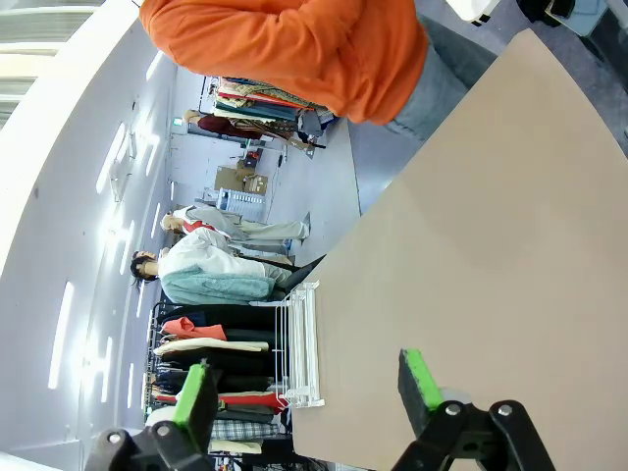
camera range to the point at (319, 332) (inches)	43.6
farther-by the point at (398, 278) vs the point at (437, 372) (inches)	6.6
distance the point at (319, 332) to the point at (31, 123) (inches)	114.9
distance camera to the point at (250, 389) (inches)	74.1
